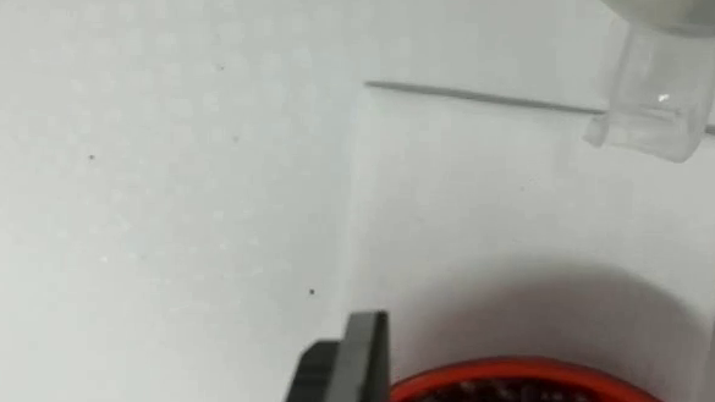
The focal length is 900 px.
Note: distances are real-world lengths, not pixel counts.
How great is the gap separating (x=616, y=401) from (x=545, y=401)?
0.088ft

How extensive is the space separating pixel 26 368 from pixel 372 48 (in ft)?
0.63

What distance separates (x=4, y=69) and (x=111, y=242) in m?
0.07

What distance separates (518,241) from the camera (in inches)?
13.22

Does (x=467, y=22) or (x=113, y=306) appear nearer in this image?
(x=467, y=22)

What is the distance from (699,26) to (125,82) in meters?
0.20

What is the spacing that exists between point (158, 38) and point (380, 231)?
106 millimetres

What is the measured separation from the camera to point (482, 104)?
12.78 inches

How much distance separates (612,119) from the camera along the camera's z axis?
0.32 m

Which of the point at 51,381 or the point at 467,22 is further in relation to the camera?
the point at 51,381

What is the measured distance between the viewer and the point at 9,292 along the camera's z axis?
36.8 cm

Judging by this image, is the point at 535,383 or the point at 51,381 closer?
the point at 535,383

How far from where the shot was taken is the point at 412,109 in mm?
328

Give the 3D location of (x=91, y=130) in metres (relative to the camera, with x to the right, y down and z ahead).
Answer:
(-0.097, -0.026, 0.345)

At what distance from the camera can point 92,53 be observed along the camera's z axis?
1.106 feet

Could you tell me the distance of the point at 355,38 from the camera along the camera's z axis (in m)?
0.33

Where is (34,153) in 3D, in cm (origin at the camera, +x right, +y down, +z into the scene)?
(-11.9, -1.7, 35.0)

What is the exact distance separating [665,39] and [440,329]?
0.14m

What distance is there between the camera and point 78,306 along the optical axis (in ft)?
1.20

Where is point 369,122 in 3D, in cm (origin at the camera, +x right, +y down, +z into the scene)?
(0.5, -2.8, 33.1)

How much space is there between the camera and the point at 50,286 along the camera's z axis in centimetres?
36.5
